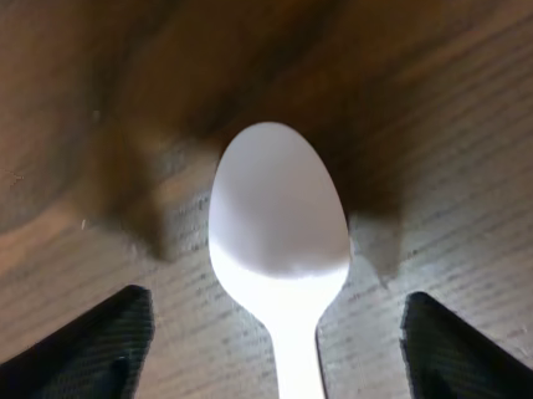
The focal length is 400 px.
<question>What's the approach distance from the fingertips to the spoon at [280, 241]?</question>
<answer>Roughly 1.3 cm</answer>
